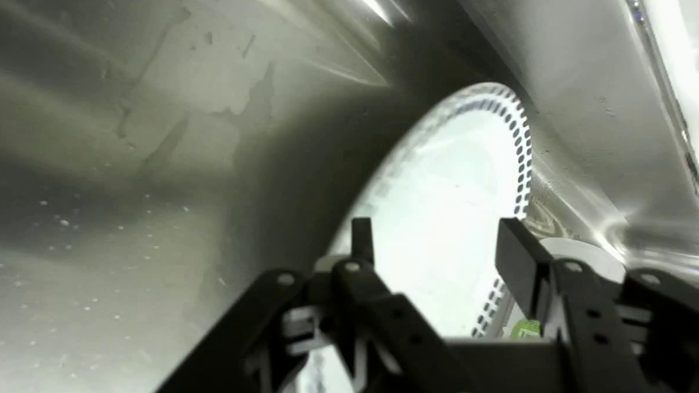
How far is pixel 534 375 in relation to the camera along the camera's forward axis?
85mm

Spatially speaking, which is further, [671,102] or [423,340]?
[671,102]

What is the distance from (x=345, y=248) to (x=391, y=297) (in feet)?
0.240

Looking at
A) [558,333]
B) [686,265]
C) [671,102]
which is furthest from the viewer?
[686,265]

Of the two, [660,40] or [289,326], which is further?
[660,40]

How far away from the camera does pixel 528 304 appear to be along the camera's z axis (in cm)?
13.6

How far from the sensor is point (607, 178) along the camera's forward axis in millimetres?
383

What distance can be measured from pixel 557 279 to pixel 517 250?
0.029 m

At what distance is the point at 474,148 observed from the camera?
27.1 cm

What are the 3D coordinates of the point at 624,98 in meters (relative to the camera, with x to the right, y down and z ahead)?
(0.175, -0.062, 0.271)

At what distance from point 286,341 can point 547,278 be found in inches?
3.04

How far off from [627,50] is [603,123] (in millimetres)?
78

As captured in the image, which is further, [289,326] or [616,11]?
[616,11]

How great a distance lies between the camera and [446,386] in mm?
72

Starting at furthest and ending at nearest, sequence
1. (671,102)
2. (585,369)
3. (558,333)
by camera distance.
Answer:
(671,102), (558,333), (585,369)

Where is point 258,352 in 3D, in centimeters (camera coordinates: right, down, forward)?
(-1.9, 3.3, 9.2)

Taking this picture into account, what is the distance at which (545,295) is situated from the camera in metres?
0.126

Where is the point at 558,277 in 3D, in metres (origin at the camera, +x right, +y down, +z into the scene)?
(0.058, 0.022, 0.117)

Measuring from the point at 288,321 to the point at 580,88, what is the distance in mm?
252

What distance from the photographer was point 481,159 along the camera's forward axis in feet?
0.919

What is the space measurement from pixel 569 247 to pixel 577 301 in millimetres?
343

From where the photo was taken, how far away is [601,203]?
0.435m

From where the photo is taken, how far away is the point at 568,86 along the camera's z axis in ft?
0.898
